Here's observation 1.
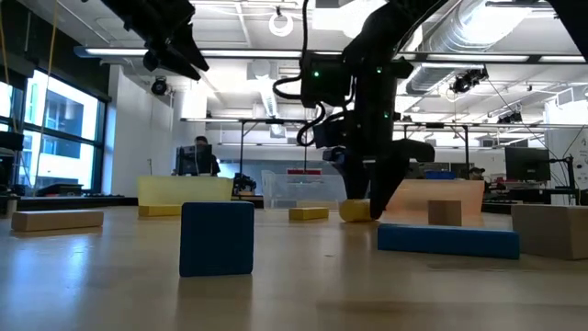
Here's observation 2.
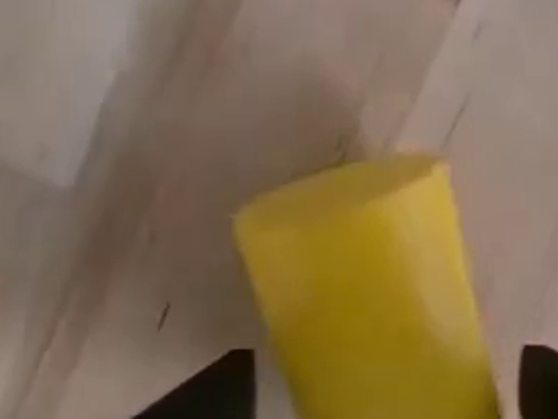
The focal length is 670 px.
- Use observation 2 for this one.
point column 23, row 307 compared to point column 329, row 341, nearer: point column 329, row 341
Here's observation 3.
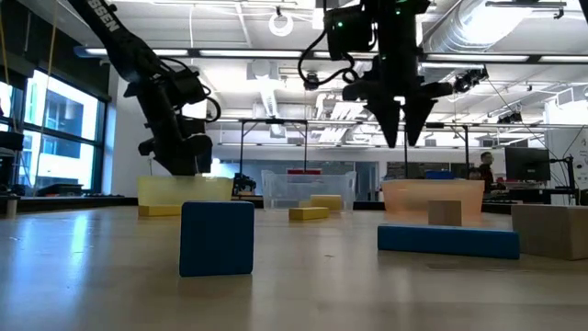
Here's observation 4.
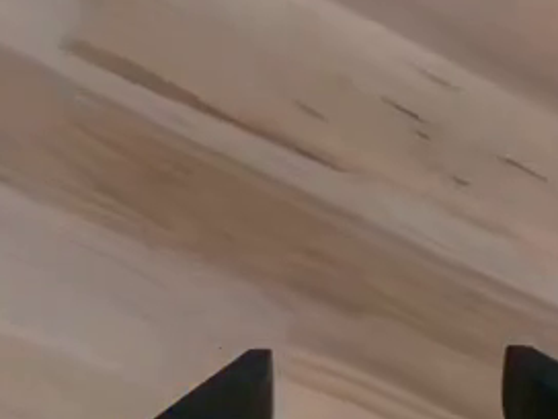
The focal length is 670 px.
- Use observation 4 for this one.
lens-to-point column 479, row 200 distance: 9 in
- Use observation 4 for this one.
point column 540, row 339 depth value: 9 in
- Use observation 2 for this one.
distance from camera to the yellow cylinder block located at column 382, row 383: 3 in
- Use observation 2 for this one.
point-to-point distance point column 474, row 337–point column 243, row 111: 2 in
